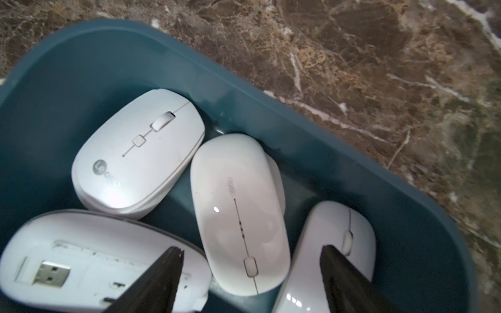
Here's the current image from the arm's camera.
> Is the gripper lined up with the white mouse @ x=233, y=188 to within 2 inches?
yes
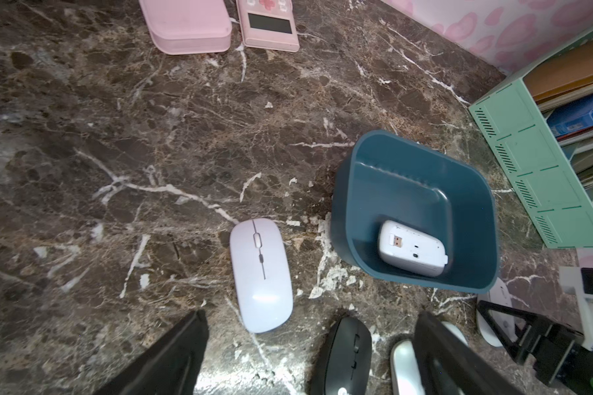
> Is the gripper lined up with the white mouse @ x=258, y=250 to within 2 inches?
no
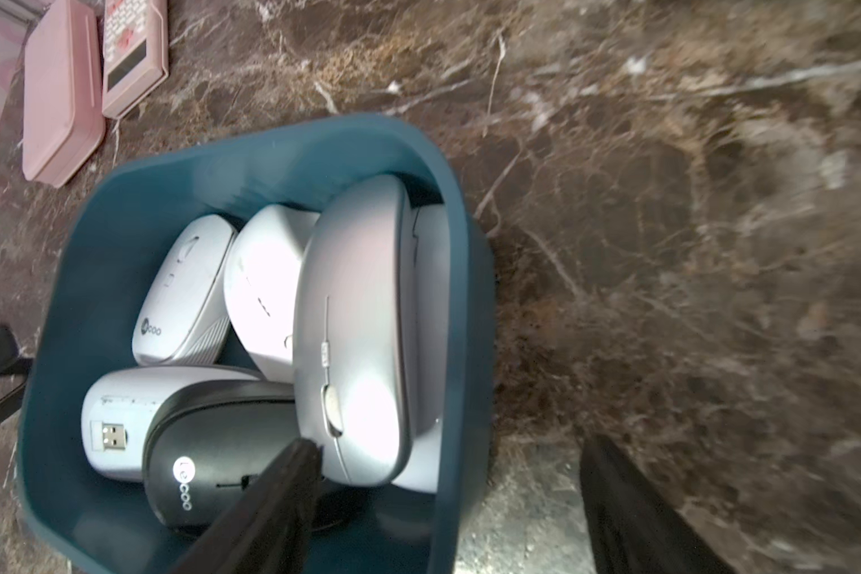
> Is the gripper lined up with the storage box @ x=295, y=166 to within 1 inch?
no
